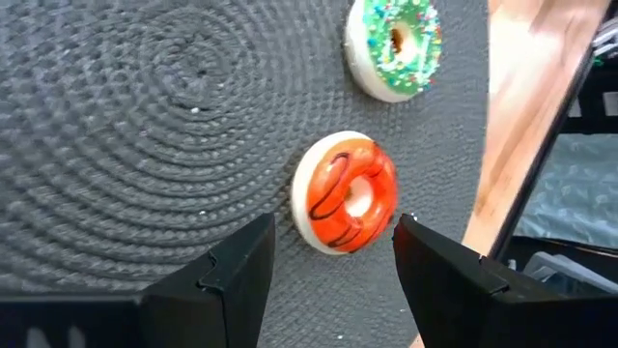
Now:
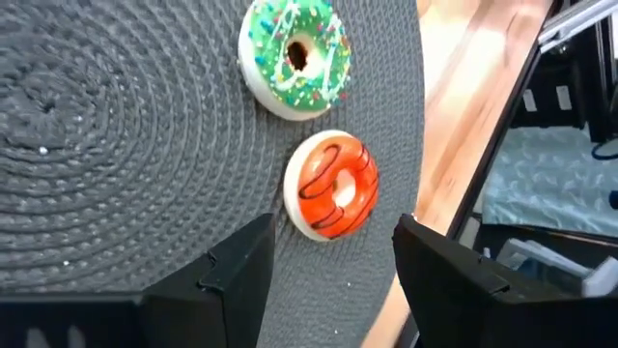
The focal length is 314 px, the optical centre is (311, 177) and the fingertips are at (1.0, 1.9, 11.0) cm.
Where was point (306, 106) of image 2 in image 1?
[401, 88]
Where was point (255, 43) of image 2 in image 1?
[368, 26]
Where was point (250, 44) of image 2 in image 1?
[363, 28]
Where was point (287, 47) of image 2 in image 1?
[389, 33]
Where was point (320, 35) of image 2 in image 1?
[418, 23]
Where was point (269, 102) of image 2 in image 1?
[371, 83]
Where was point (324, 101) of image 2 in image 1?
[418, 84]
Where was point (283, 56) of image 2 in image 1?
[389, 40]
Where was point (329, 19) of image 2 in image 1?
[426, 9]
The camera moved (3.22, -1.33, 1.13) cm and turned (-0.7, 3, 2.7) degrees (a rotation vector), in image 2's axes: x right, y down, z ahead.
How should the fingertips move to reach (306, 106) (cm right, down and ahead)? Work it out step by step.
Same point in image 1: (401, 88)
Lens distortion: small
Corrected for the turn = (401, 88) rotated by (0.7, -3, -2.7) degrees = (379, 81)
Shift in x = 379 - 306 = 73 px
Pixels from centre = 379 - 311 = 68 px
Depth = (focal length * move right - pixels from centre * move ahead) / shift = (314 * 3.22 - 68 * 1.13) / 73 = (1011.08 - 76.84) / 73 = 934.24 / 73 = 12.8 cm
Right of the camera = (x - centre x) * depth / focal length = (306 - 311) * 12.8 / 314 = -0.2 cm
Down from the camera = (y - centre y) * depth / focal length = (106 - 177) * 12.8 / 314 = -2.9 cm
Offset = (right, down, depth) - fingertips = (-0.2, -2.9, 12.8) - (1.0, 1.9, 11.0) = (-1.2, -4.8, 1.8) cm
Between the fingers? no
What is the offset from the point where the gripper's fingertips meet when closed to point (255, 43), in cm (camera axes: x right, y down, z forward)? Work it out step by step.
Same point in image 1: (368, 26)
Lens distortion: small
Corrected for the turn = (368, 26) rotated by (0.7, -3, -2.7) degrees = (344, 20)
Shift in x = 344 - 255 = 89 px
Pixels from centre = 344 - 311 = 33 px
Depth = (focal length * move right - pixels from centre * move ahead) / shift = (314 * 3.22 - 33 * 1.13) / 89 = (1011.08 - 37.29) / 89 = 973.79 / 89 = 10.9 cm
Right of the camera = (x - centre x) * depth / focal length = (255 - 311) * 10.9 / 314 = -1.9 cm
Down from the camera = (y - centre y) * depth / focal length = (43 - 177) * 10.9 / 314 = -4.7 cm
Offset = (right, down, depth) - fingertips = (-1.9, -4.7, 10.9) - (1.0, 1.9, 11.0) = (-2.9, -6.6, -0.1) cm
Between the fingers? no
